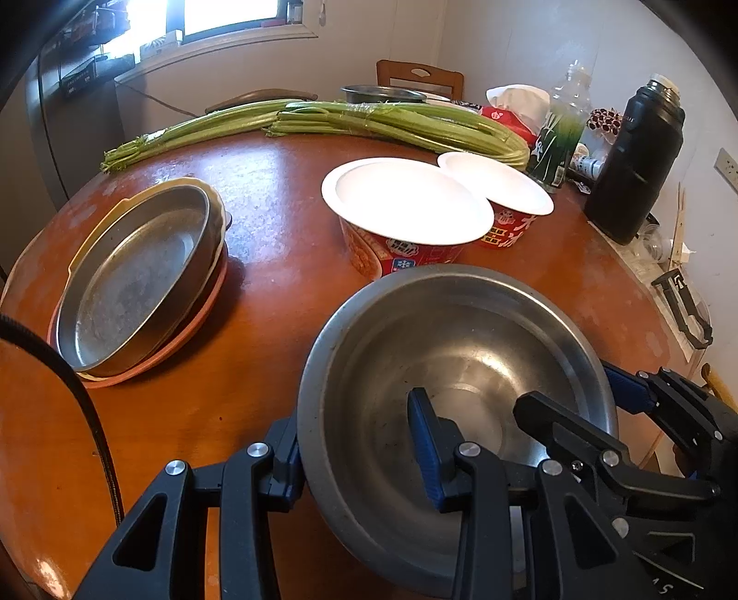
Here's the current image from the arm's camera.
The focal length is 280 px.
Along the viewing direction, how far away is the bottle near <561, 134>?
approx. 25.7 cm
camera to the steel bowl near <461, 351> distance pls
approx. 14.6 cm
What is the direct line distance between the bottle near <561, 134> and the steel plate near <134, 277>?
approx. 49.7 cm
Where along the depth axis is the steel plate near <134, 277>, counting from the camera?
approx. 13.6 cm
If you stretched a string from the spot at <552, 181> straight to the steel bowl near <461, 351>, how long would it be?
approx. 36.1 cm
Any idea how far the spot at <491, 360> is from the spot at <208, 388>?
approx. 15.4 cm
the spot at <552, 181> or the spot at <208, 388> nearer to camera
the spot at <208, 388>
